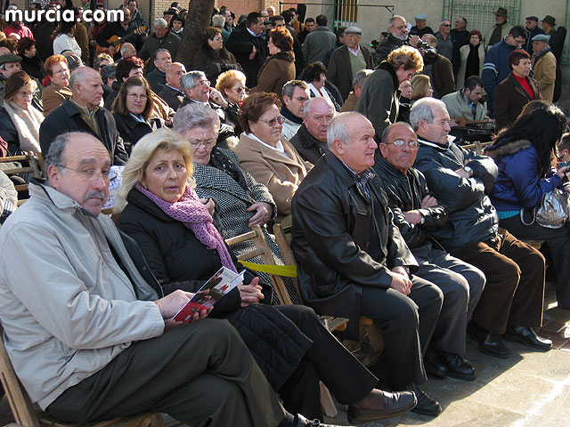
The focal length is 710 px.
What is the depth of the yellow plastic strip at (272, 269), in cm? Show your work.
Edge pixels: (243, 266), (297, 271)
Real span ≈ 31.1 cm
Apparent span = √((297 - 243)² + (271 - 266)²) = 54 px
Depth = focal length · real span / apparent span = 710 · 31.1 / 54 = 408.9 cm
